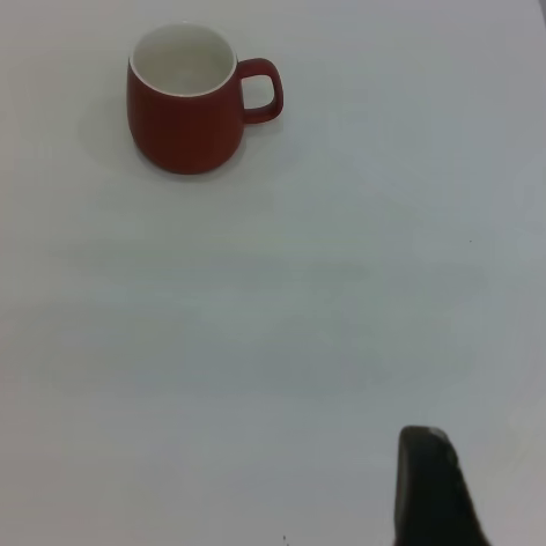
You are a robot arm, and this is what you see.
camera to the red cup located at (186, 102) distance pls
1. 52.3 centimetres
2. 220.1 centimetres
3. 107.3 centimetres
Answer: 1. 52.3 centimetres
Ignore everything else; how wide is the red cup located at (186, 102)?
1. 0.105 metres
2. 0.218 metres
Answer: 1. 0.105 metres
